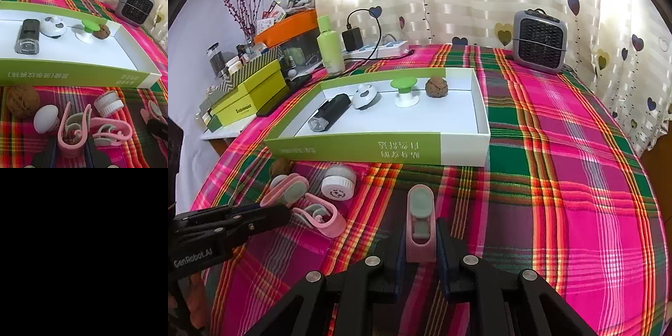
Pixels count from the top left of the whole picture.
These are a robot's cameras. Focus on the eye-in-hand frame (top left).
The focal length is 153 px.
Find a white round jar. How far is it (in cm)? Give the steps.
Location: (108, 104)
Opposite edges: (97, 110), (119, 97)
Size in the image = √((119 - 97)² + (110 - 97)²) = 26 px
True size ≈ 2.7 cm
Distance = focal length × true size / size in the image = 153 × 2.7 / 26 = 15.9 cm
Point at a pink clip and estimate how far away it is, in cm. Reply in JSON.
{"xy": [73, 131], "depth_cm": 12.1}
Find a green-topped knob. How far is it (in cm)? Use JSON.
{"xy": [87, 30], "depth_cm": 22.9}
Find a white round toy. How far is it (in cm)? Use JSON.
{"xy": [54, 26], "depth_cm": 20.8}
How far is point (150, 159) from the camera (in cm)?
15.2
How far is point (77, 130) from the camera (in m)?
0.118
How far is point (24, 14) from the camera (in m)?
0.210
